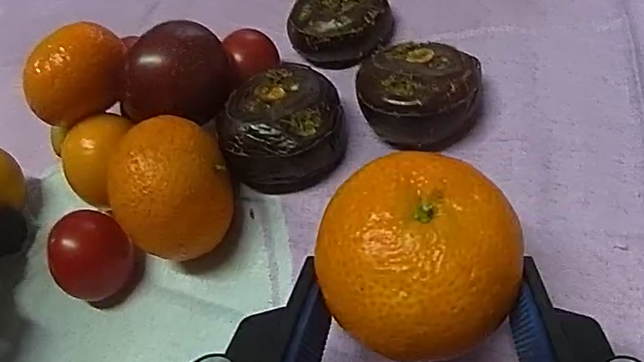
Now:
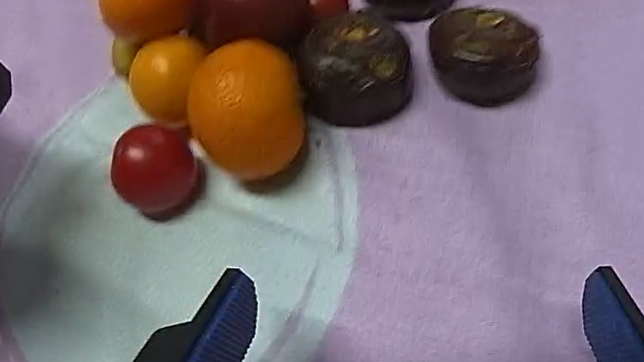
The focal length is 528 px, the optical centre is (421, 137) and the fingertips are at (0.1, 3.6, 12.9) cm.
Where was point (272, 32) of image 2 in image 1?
[189, 102]
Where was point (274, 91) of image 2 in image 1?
[188, 167]
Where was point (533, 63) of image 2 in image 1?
[474, 97]
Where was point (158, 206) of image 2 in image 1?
[98, 295]
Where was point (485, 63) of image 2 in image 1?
[415, 107]
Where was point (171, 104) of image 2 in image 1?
[100, 188]
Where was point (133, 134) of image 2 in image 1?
[66, 223]
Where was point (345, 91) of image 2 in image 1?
[268, 157]
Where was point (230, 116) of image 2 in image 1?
[144, 201]
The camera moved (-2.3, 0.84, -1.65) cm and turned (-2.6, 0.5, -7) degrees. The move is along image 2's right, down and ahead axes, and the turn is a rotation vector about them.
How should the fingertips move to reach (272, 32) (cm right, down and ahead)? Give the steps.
Same point in image 1: (189, 102)
Lens distortion: too large to triangulate
Depth ≈ 17.3 cm
Right of the camera ≈ -5.1 cm
Down from the camera ≈ -3.6 cm
Offset = (right, down, depth) - fingertips = (-5.1, -3.6, 17.3) - (0.1, 3.6, 12.9) = (-5.2, -7.2, 4.4) cm
Between the fingers? no
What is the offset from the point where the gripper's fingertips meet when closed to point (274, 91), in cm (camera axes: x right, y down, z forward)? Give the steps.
Same point in image 1: (188, 167)
Lens distortion: too large to triangulate
Depth ≈ 15.3 cm
Right of the camera ≈ -4.4 cm
Down from the camera ≈ -1.4 cm
Offset = (right, down, depth) - fingertips = (-4.4, -1.4, 15.3) - (0.1, 3.6, 12.9) = (-4.5, -5.0, 2.4) cm
Between the fingers? no
